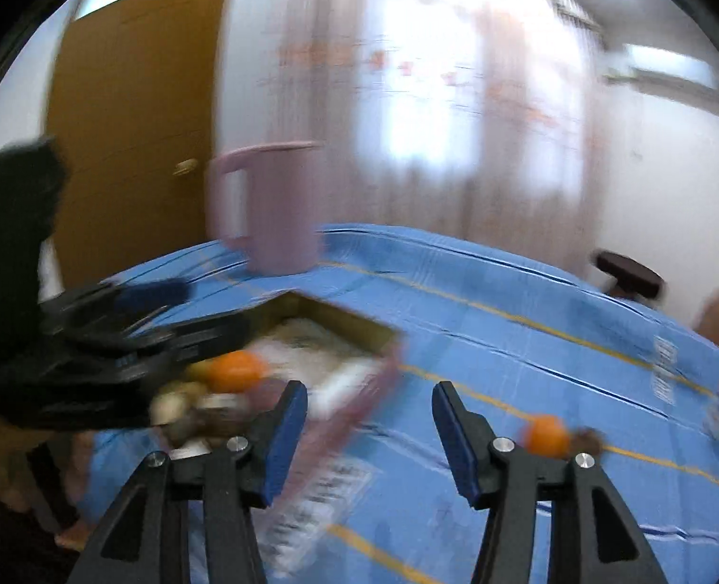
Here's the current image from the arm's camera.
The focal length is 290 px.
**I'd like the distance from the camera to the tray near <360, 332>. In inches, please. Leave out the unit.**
11.0

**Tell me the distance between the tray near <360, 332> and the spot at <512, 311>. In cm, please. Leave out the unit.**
21.4

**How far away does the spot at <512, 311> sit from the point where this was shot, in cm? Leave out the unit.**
34.8

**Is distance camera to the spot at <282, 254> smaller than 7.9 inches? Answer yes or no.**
No.

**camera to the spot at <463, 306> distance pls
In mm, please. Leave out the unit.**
371

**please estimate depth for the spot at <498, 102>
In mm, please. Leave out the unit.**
1061

